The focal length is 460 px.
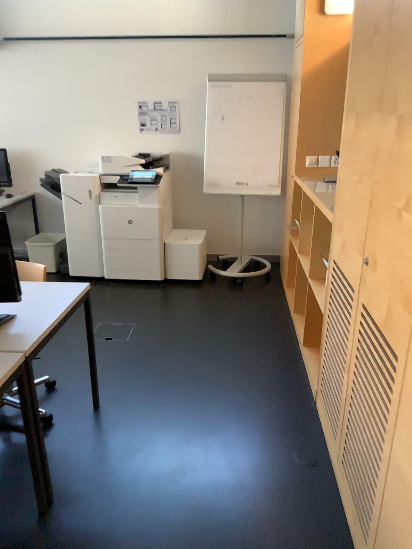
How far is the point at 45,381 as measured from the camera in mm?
2691

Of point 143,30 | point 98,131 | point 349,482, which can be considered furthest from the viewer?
point 98,131

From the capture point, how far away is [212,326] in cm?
347

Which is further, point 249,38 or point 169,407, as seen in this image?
point 249,38

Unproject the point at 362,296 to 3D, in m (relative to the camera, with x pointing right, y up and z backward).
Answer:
(0.57, -0.10, -1.66)

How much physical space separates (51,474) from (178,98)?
361 cm

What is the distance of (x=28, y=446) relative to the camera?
1755 millimetres

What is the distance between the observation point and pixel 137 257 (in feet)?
14.0

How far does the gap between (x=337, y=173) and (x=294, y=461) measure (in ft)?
4.44

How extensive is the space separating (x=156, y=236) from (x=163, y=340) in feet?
4.09

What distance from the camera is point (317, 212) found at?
2912 millimetres

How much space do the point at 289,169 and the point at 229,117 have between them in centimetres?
73

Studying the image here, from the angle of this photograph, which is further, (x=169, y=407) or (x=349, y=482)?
(x=169, y=407)

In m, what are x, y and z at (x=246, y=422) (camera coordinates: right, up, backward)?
(0.22, -0.80, -2.39)

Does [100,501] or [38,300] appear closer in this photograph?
[100,501]

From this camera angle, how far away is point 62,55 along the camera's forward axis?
4457mm

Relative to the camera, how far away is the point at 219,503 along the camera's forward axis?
74.5 inches

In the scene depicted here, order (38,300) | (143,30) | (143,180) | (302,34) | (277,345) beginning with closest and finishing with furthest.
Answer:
(38,300)
(277,345)
(302,34)
(143,180)
(143,30)

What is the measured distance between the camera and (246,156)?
4.23 meters

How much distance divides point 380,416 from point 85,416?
1.57 metres

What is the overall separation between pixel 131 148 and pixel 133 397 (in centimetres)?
290

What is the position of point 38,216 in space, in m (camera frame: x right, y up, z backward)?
(-1.78, 0.55, -4.89)

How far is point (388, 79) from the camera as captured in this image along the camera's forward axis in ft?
4.69
